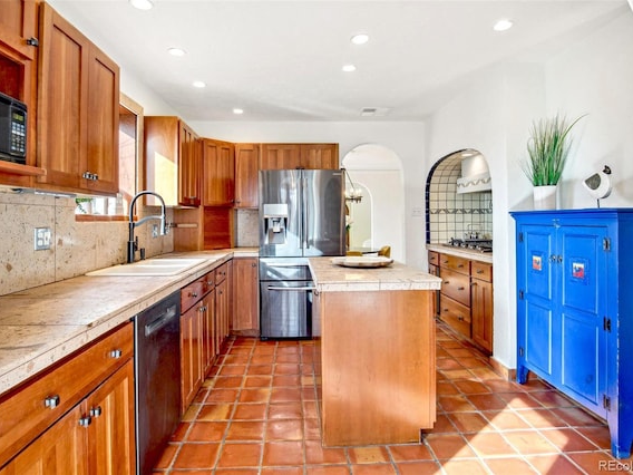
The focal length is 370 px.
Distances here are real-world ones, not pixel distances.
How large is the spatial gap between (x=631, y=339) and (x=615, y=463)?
633 mm

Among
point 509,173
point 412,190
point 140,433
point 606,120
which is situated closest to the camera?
point 140,433

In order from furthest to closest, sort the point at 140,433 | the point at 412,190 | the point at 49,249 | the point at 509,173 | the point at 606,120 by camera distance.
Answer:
the point at 412,190
the point at 509,173
the point at 606,120
the point at 49,249
the point at 140,433

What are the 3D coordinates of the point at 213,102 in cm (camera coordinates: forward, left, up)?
(394, 110, 145)

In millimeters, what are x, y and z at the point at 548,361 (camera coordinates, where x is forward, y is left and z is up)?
(2514, -1575, -842)

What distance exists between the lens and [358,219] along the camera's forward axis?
9781 mm

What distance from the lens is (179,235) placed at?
4096 millimetres

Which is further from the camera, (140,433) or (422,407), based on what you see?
(422,407)

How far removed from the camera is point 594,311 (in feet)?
6.95

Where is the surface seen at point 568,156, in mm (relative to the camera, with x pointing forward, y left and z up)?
(2858, -1944, 623)

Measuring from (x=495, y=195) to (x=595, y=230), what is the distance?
114 centimetres

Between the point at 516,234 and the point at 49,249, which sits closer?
the point at 49,249

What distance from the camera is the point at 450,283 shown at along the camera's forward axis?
4.12m

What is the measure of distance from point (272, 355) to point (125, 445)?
2.11 meters

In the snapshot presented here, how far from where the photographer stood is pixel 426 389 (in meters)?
2.07

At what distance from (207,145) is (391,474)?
3.53 metres

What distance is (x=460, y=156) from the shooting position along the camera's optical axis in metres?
4.53

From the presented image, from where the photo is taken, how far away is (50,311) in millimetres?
1362

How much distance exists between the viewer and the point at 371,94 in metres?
3.75

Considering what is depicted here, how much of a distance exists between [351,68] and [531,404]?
2.87 m

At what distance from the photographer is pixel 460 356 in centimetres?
343

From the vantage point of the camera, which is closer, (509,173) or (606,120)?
(606,120)

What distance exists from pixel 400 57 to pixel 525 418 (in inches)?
106
